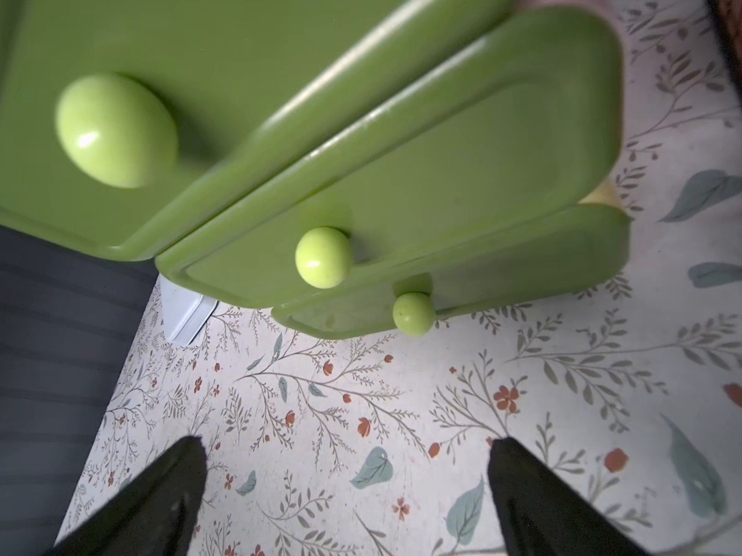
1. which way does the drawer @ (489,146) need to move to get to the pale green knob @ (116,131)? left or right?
left
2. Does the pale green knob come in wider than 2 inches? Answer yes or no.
no
